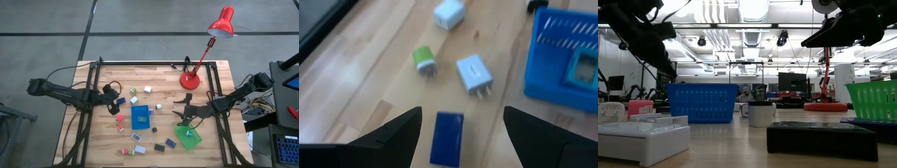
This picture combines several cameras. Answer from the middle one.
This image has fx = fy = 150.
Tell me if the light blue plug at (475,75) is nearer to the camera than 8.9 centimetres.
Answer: no
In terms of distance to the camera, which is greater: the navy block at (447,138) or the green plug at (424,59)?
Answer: The green plug is further away.
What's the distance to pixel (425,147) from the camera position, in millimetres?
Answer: Depth: 196 millimetres.
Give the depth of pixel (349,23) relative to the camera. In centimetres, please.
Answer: About 30.3 centimetres.
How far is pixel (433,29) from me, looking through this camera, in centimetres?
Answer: Maybe 27.0 centimetres.
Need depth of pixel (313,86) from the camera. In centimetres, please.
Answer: About 25.4 centimetres from the camera.
